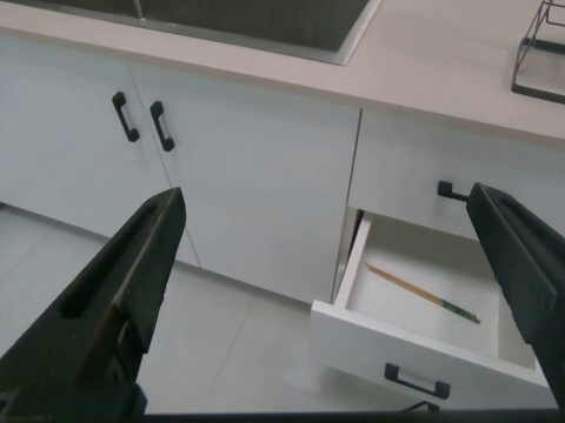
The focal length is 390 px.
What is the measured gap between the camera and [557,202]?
534 millimetres

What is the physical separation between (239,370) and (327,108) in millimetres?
777

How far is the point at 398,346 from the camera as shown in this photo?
564 millimetres

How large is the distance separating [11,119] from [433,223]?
90.6 centimetres

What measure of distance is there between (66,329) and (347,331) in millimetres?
552

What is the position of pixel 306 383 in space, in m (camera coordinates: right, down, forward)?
(0.062, 0.454, 1.018)

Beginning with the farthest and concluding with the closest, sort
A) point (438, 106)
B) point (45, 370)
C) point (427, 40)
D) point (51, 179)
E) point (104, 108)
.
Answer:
point (51, 179), point (104, 108), point (427, 40), point (438, 106), point (45, 370)

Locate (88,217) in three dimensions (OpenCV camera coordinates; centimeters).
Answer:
(-54.4, 1.8, 111.4)

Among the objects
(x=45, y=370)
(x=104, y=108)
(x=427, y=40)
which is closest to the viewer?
(x=45, y=370)

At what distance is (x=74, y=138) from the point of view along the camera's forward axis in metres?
0.842

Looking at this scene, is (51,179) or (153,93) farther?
(51,179)

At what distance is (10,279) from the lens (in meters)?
1.227

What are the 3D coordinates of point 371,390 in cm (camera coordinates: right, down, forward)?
(23.0, 46.8, 100.0)

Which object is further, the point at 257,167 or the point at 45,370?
the point at 257,167

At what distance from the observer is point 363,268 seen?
812mm

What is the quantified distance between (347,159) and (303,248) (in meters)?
0.295

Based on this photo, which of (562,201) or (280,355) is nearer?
(562,201)

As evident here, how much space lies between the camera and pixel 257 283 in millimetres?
1067

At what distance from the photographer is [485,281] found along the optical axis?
787 millimetres

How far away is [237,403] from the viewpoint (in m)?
0.994

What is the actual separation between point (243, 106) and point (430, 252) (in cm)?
51.1

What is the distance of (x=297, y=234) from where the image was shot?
824 mm

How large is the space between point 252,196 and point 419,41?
1.327 ft
